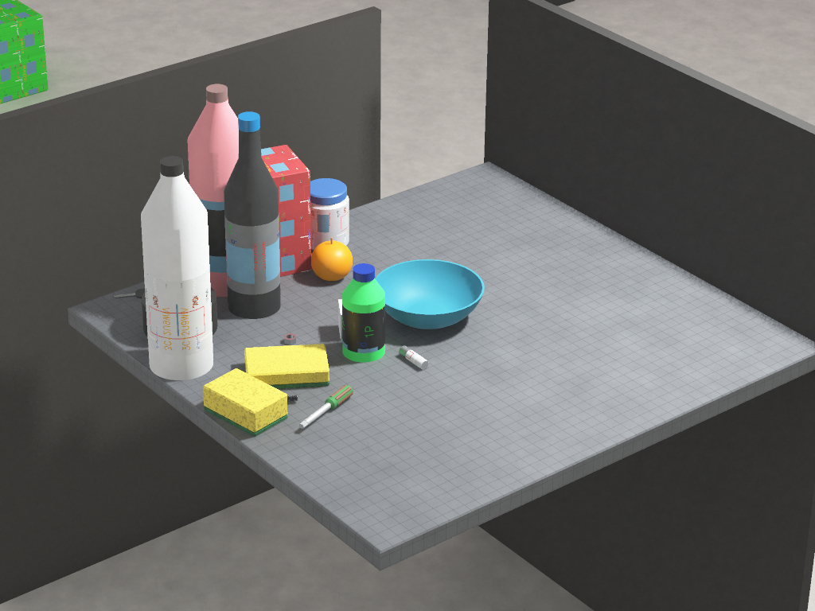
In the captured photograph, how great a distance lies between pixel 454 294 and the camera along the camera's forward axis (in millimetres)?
3167

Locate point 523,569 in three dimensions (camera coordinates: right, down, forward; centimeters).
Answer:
(20.2, 46.1, 382.7)

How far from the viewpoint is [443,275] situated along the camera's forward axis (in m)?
3.180

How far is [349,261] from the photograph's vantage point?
320.6cm

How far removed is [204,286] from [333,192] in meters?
0.389

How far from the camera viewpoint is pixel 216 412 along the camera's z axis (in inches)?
114.18

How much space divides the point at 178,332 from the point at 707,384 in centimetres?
72.1

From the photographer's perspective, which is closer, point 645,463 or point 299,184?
point 299,184

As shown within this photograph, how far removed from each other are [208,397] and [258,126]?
388 millimetres

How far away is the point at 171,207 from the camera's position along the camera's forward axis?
9.401 ft

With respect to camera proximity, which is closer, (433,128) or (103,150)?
(103,150)

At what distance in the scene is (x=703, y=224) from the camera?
3.200m

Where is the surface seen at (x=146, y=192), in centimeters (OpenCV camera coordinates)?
(-42.4, -18.4, 356.3)

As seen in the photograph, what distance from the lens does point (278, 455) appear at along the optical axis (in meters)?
2.828

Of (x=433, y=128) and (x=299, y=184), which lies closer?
(x=299, y=184)

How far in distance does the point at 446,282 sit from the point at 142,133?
2.077 ft

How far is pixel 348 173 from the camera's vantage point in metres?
3.827
